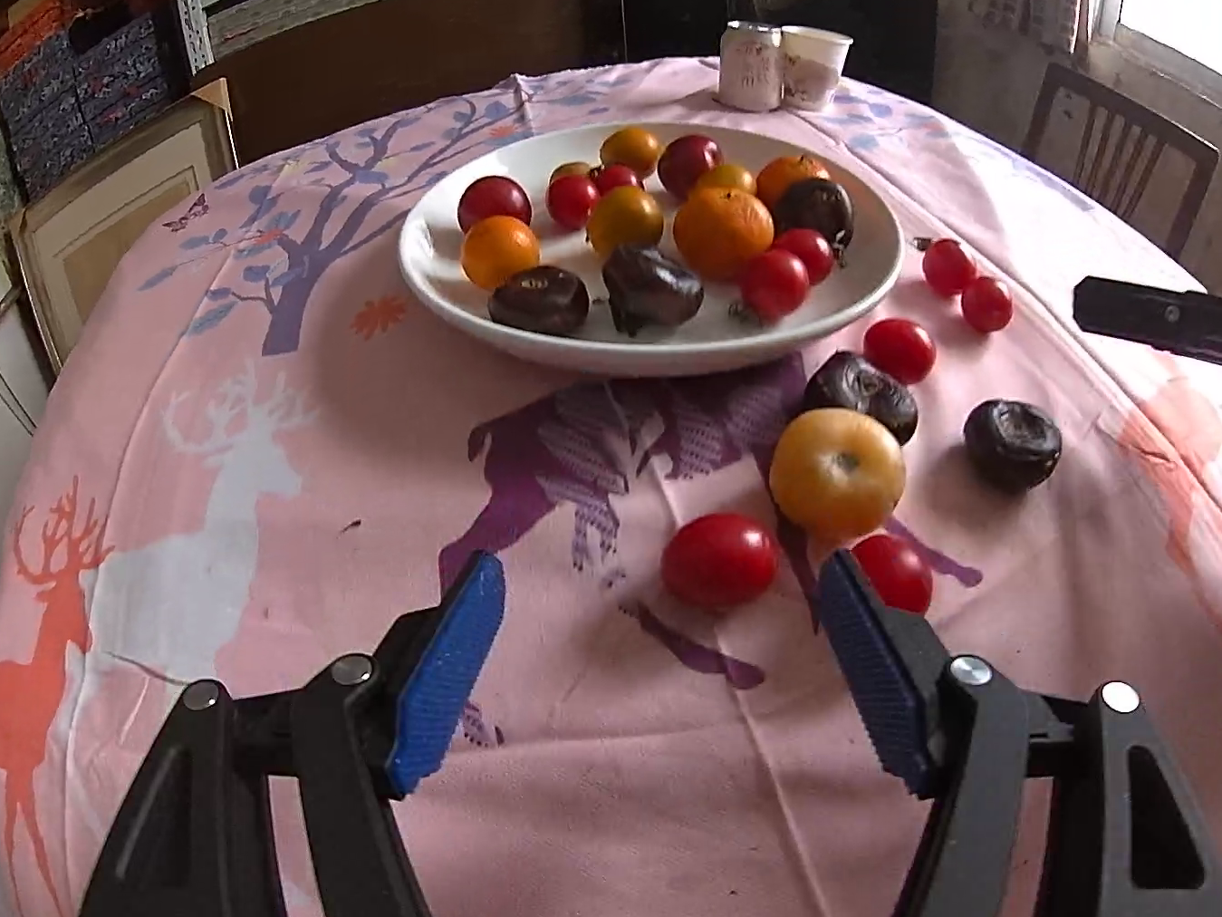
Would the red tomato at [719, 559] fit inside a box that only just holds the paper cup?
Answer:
yes
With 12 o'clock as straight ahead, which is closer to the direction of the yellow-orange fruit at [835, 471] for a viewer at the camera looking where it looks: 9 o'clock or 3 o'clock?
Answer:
3 o'clock
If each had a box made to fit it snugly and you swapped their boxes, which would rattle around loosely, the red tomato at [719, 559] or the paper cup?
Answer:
the red tomato
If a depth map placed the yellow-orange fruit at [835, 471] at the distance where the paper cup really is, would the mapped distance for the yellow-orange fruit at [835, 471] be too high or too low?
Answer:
too high
